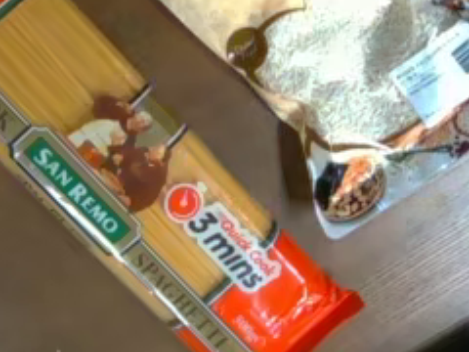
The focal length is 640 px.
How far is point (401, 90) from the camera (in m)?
0.340
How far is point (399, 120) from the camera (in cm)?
34.3
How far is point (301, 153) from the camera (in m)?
0.362
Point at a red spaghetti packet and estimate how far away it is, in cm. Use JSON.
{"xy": [251, 325], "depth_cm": 34.4}
